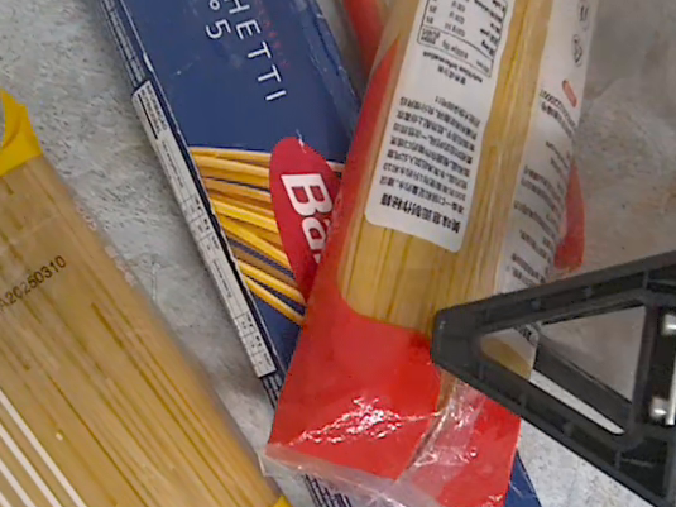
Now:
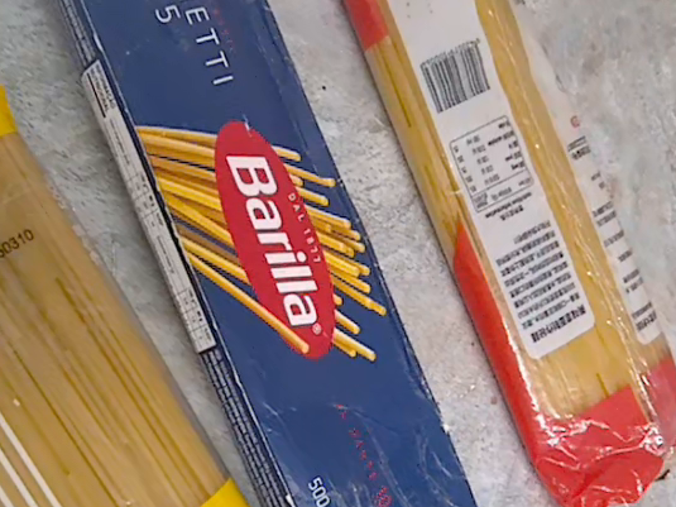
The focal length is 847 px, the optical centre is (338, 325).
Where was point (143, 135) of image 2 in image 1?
[196, 157]
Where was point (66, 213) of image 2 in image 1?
[99, 235]
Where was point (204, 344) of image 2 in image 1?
[264, 369]
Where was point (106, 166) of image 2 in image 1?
[149, 185]
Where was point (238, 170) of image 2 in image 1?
[293, 188]
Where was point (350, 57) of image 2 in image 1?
hidden
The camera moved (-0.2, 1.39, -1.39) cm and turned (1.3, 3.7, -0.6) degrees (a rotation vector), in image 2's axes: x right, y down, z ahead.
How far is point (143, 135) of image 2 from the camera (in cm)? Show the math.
In image 1: (196, 157)
Lens distortion: small, but non-square pixels can throw off triangulation
Depth: about 28.7 cm
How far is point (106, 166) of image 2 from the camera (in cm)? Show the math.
In image 1: (149, 185)
Lens distortion: small, but non-square pixels can throw off triangulation
Depth: about 31.4 cm
